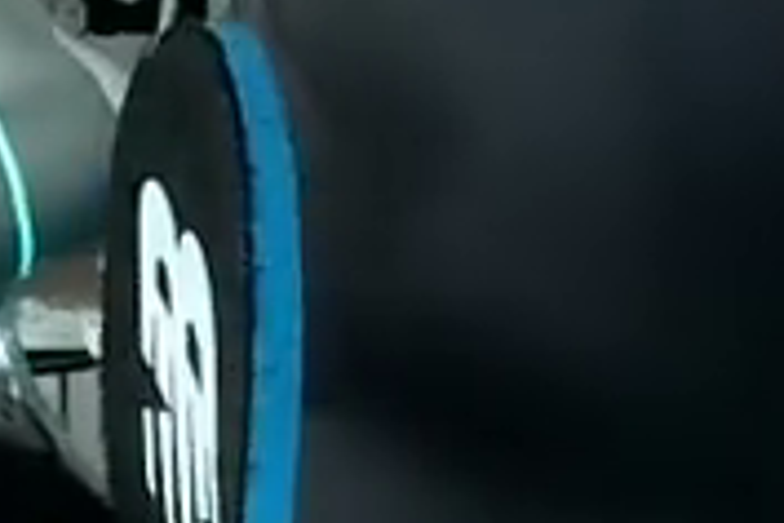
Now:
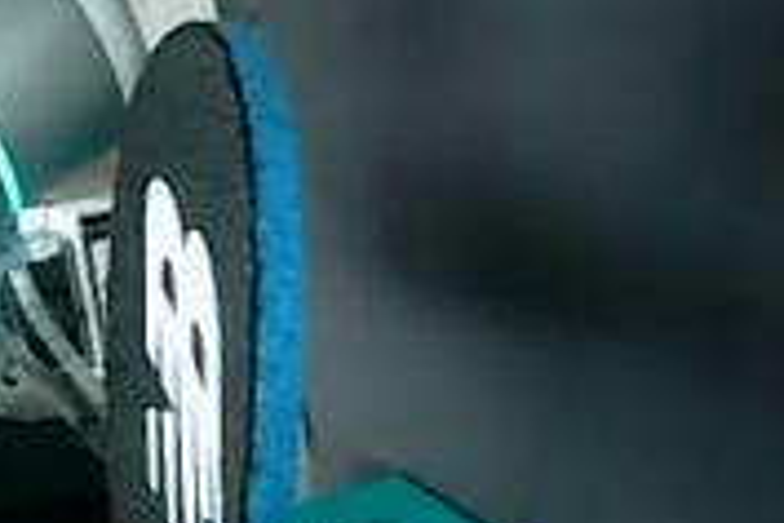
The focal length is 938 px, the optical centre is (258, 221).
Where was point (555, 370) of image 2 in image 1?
out of view
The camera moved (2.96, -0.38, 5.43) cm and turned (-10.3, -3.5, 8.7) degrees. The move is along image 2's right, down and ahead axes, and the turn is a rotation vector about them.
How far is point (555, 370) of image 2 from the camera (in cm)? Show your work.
Match in image 1: out of view, so can't triangulate
Depth: about 50.3 cm
